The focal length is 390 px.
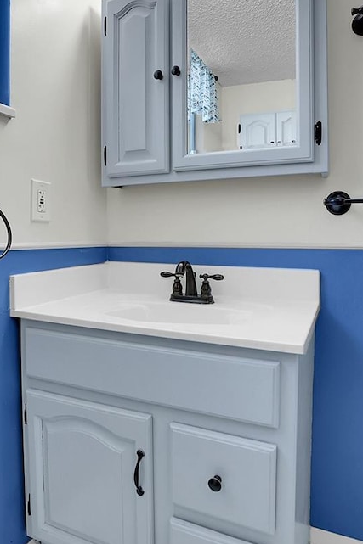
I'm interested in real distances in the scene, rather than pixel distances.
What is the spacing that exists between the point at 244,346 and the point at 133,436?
413mm

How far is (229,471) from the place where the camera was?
97 centimetres

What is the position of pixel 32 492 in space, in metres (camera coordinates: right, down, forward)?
(-0.45, 0.67, 1.27)

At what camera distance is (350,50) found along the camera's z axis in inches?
48.0

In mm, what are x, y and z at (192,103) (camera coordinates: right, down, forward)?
(39, -598, 1325)

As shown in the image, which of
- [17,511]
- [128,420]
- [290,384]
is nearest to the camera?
[290,384]

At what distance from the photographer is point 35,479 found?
1.26m

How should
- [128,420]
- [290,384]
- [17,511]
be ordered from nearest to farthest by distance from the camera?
[290,384], [128,420], [17,511]

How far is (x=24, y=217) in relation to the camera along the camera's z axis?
1225mm

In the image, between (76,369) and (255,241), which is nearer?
(76,369)

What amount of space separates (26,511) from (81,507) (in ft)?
0.78

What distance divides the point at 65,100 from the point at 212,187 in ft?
2.07

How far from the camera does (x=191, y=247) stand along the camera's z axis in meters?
1.51

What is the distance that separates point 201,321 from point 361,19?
1097mm

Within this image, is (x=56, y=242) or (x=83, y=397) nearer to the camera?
(x=83, y=397)

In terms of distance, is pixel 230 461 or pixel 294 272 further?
pixel 294 272

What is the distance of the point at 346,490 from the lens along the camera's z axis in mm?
1385

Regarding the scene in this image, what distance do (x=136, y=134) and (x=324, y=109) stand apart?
65 cm

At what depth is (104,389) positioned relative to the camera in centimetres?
110

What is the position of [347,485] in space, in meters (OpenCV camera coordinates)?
(0.54, 0.69, 1.38)

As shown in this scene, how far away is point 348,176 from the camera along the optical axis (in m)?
1.27

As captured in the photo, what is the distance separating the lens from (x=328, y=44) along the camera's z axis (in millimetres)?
1243

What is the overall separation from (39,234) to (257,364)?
82cm
